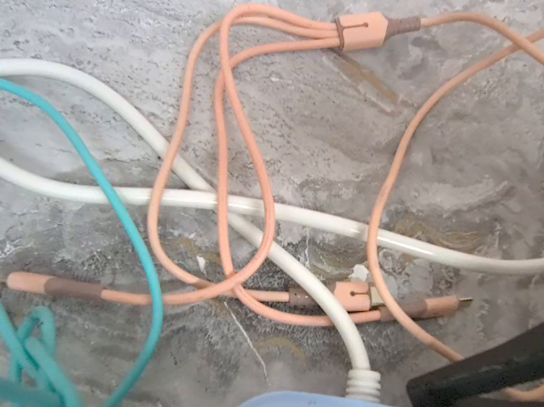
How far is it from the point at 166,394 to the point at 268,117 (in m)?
0.116

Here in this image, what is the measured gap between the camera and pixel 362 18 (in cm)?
21.8

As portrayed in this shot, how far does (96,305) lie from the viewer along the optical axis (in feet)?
0.533

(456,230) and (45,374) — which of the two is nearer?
(45,374)

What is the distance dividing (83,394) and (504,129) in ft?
0.692

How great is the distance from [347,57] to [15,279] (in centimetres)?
16.5

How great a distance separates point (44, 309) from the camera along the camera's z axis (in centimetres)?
15.9

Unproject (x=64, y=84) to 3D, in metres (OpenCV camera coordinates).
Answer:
(-0.085, -0.044, 0.200)

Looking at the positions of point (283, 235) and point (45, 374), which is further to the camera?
point (283, 235)

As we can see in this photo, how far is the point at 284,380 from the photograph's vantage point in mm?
156

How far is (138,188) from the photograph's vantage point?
179 mm

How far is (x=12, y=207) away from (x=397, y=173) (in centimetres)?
15.5

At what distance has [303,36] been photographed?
0.713ft

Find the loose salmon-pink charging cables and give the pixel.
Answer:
(363, 30)

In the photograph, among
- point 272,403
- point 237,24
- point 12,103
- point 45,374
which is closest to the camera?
point 272,403

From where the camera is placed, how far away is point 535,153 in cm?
20.8

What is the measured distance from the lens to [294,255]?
0.579ft

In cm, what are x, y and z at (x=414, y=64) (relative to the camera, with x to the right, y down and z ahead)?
(7.1, -6.2, 22.3)
